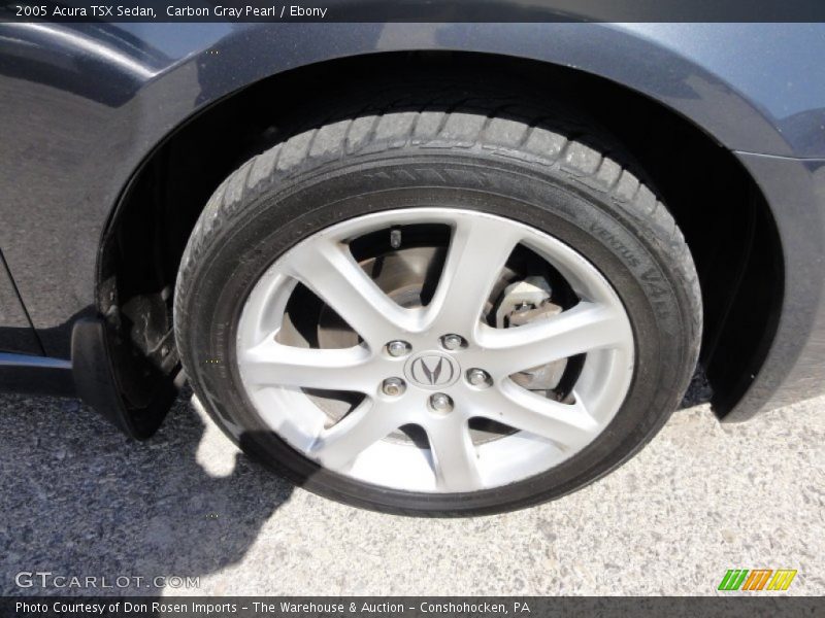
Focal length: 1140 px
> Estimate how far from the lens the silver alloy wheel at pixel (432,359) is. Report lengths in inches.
Approx. 54 inches
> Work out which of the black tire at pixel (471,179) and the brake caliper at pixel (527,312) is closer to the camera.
The black tire
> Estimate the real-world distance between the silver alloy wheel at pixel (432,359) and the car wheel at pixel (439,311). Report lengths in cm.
Approx. 7 centimetres
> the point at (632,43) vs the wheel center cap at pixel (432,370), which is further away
The wheel center cap at pixel (432,370)
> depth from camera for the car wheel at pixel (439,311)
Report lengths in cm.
Approx. 133 centimetres
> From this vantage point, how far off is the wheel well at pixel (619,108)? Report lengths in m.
Approx. 1.36 metres
